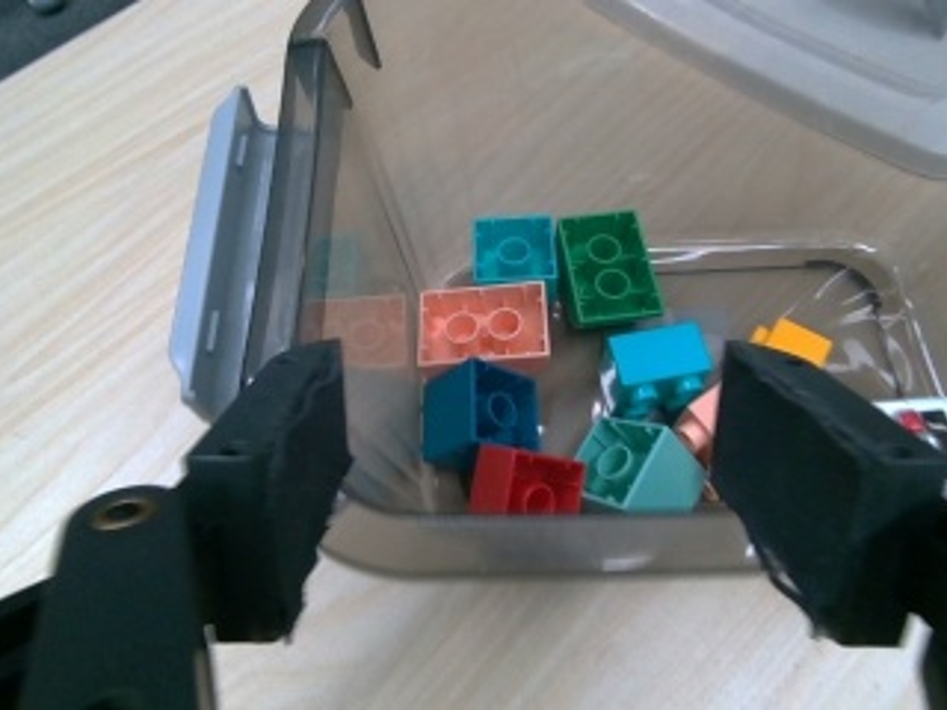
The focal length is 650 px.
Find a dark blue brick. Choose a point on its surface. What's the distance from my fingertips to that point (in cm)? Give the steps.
Where the fingertips would meet: pixel (530, 398), depth ≈ 11.4 cm
Dark blue brick: pixel (480, 409), depth ≈ 22.8 cm
Forward = object depth - fingertip depth = 22.8 - 11.4 = 11.4 cm
Right of the fingertips ≈ -0.8 cm
Down from the fingertips ≈ 1.2 cm
Total distance = sqrt(forward^2 + right^2 + down^2) = sqrt(11.4^2 + (-0.8)^2 + 1.2^2) = 11.5 cm
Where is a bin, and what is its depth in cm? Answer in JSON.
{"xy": [338, 193], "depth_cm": 16.2}
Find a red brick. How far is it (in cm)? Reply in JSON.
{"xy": [525, 483], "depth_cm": 20.6}
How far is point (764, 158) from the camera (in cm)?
29.9
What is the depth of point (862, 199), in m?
0.285
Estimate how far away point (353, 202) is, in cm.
17.6
